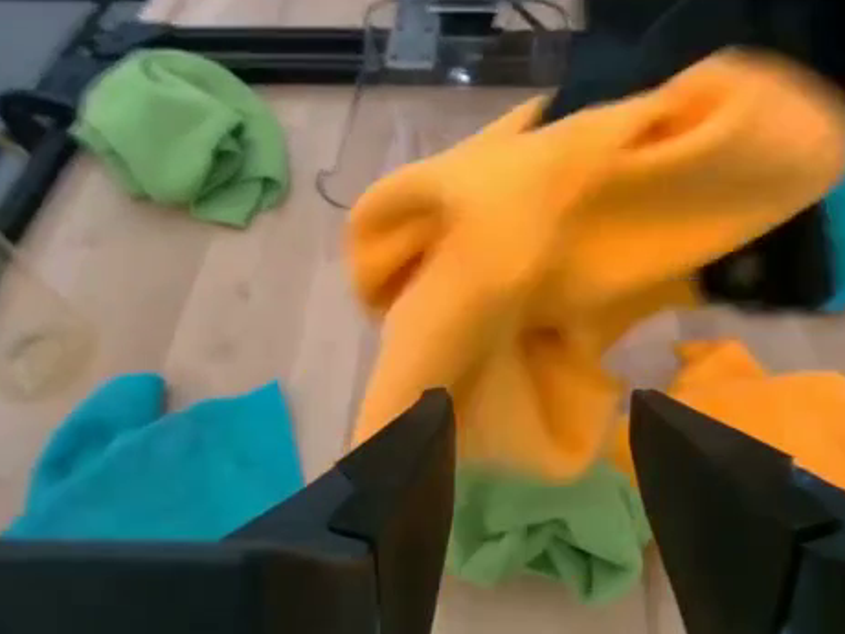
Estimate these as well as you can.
Euclidean distance to the orange cloth near (689, 173) from fingertips: 87 mm
depth at the towel near (149, 475): 332 mm
the towel near (149, 475) horizontal side vs hand: Left
